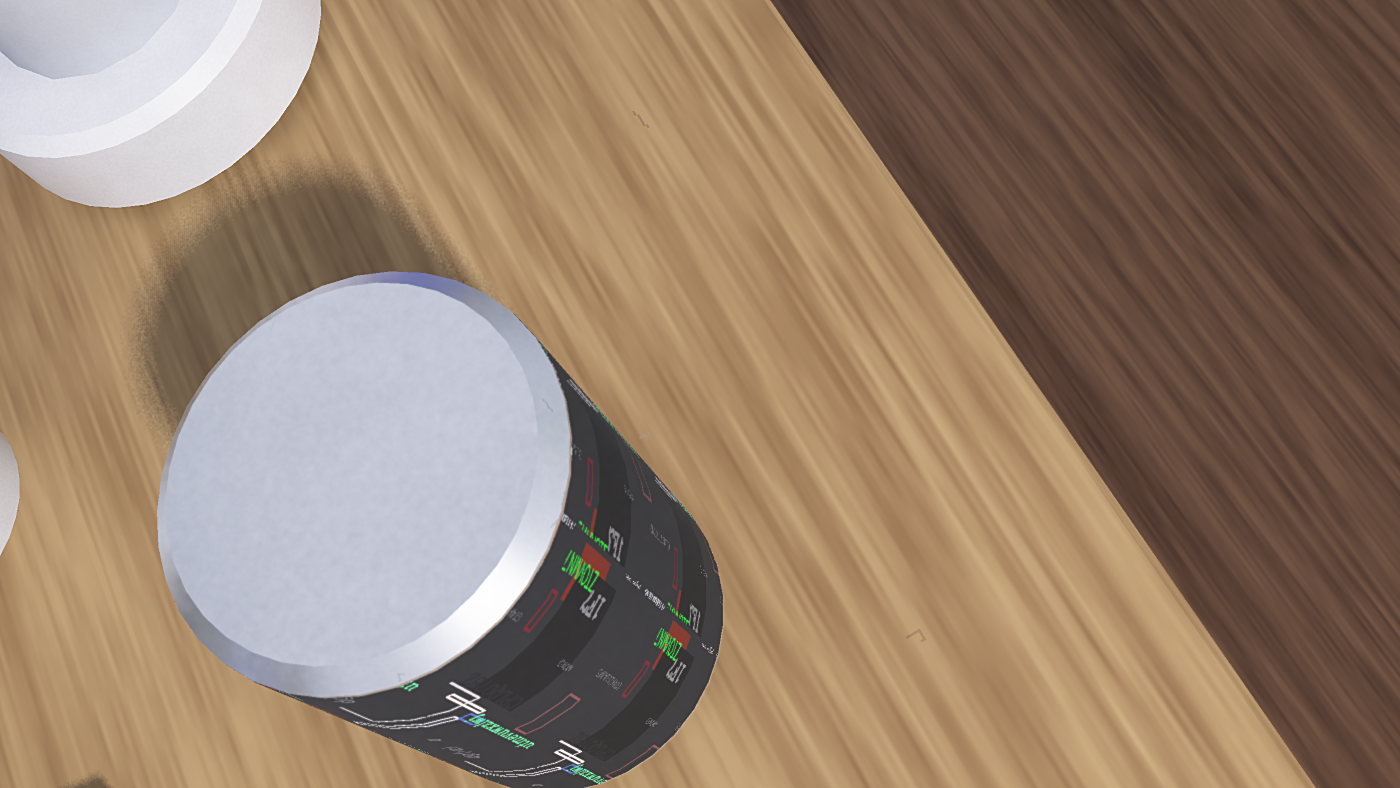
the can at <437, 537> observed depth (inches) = 10.3
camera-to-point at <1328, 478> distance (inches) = 37.7
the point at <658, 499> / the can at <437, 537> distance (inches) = 2.6
